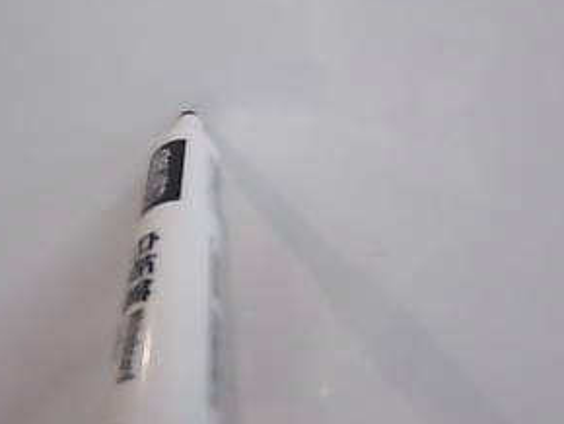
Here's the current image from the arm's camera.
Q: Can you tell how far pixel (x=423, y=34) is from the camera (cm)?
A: 20.5cm
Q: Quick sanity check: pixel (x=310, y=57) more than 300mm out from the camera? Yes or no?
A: no
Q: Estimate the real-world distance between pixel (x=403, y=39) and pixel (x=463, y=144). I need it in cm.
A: 2.8cm
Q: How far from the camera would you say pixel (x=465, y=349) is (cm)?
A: 20.0cm
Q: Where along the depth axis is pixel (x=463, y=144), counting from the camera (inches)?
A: 8.0in
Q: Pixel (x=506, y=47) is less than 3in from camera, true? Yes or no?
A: no
